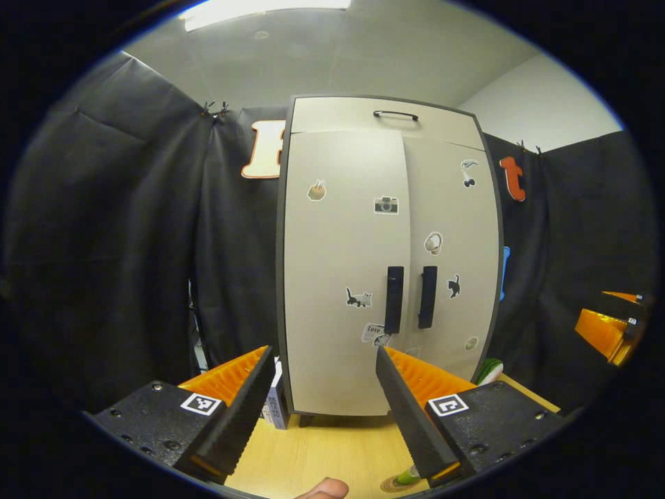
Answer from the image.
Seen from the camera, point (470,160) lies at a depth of 39.4 centimeters.
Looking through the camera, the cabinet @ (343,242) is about 37.9 centimeters away.
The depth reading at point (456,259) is 37.4 centimeters.
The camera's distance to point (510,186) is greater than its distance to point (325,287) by 37.2 centimeters.
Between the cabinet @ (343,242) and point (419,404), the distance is 32.3 centimeters.
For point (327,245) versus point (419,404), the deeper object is point (327,245).
